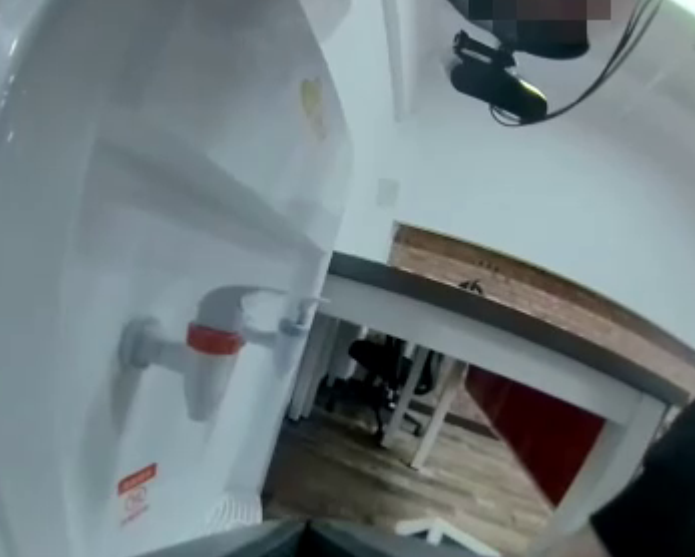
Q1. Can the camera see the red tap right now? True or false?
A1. True

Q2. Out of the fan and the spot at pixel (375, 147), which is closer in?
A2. The camera can't see the fan from here.

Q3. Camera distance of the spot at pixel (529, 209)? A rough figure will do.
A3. It's about 2.1 metres away.

